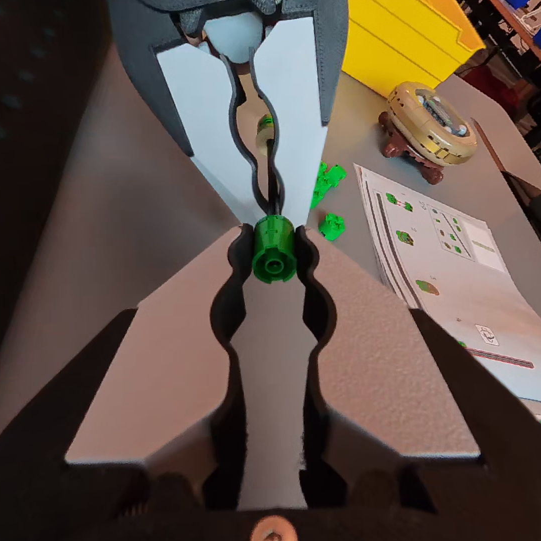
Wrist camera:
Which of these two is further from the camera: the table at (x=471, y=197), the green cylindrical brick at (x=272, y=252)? the table
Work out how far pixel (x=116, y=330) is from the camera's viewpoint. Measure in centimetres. 8.9 cm
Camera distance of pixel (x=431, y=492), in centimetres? 5.9 cm
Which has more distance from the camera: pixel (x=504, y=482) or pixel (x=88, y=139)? pixel (x=88, y=139)
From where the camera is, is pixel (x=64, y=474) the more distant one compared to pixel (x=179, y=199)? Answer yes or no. no
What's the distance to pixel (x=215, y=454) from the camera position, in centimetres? 7.3 cm
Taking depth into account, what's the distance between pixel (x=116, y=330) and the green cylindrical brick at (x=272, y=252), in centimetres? 6.1 cm
